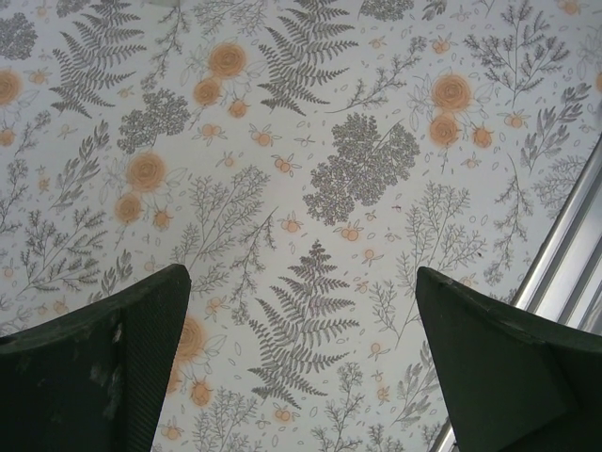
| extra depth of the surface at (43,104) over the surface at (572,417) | 33.5 cm |
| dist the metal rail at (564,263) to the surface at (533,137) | 12.8 cm |
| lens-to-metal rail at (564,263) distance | 35.1 cm |
